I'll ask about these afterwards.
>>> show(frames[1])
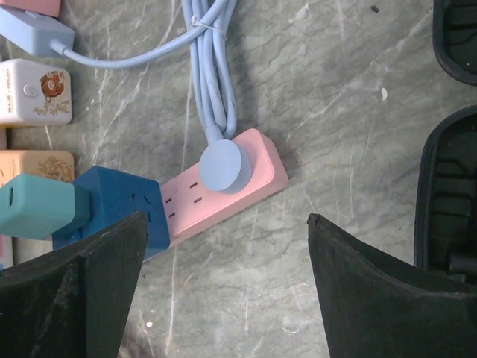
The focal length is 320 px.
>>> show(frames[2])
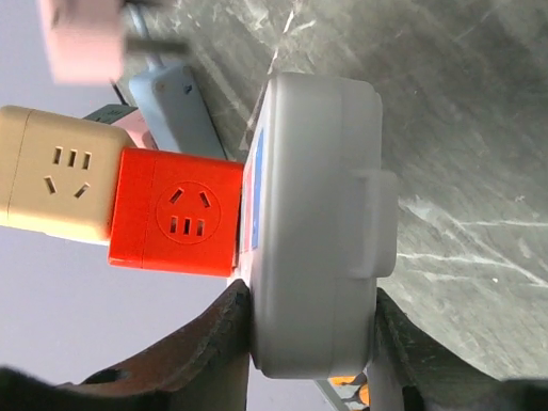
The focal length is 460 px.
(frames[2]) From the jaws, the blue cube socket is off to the left as seen in the photo.
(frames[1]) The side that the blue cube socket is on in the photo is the left.
